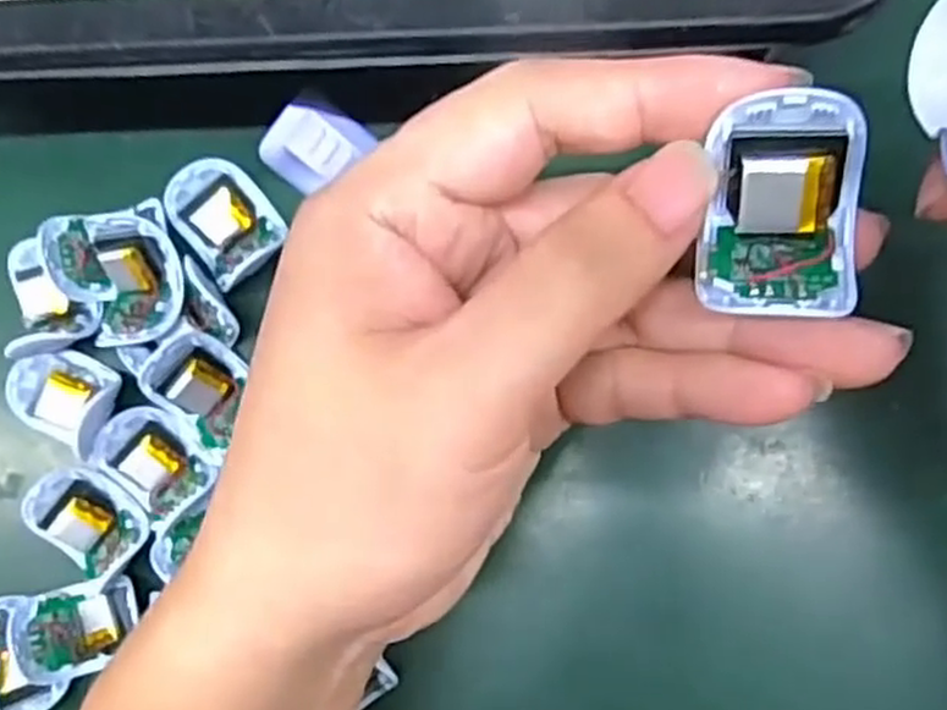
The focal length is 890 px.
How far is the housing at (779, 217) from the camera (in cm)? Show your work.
Endpoints: (779, 88), (779, 318)
Physical size ≈ 4.4 cm
Size in pixels = 318 - 88 = 230 px
Distance from the camera = focal length × physical size / size in pixels = 890 × 4.4 / 230 = 17.0 cm
